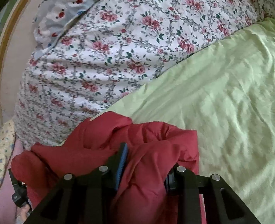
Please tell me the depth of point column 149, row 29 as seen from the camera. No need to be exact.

10 in

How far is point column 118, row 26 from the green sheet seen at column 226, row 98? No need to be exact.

12 in

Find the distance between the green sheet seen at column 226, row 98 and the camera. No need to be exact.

7 in

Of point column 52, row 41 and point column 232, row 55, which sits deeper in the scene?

point column 52, row 41

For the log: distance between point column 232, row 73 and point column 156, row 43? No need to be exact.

8 in

